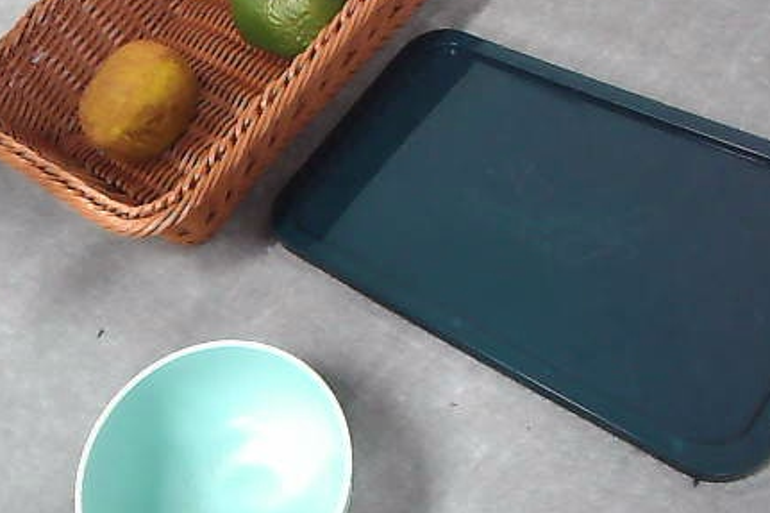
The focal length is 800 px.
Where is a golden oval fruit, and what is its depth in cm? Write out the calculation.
Location: (138, 100)
Opposite edges: (107, 157), (173, 48)
Span in pixels = √((173 − 107)² + (157 − 48)²) = 127 px
Physical span ≈ 7.1 cm
Depth = focal length × physical span / span in pixels = 800 × 7.1 / 127 = 44.7 cm
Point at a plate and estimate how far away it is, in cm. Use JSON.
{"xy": [572, 231], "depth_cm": 39.2}
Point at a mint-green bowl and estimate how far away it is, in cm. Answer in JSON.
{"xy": [215, 476], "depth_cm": 38.8}
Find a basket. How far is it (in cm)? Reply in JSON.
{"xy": [179, 213], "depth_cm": 39.0}
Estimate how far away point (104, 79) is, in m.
0.453
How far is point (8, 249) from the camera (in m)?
0.496
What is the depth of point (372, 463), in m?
0.373
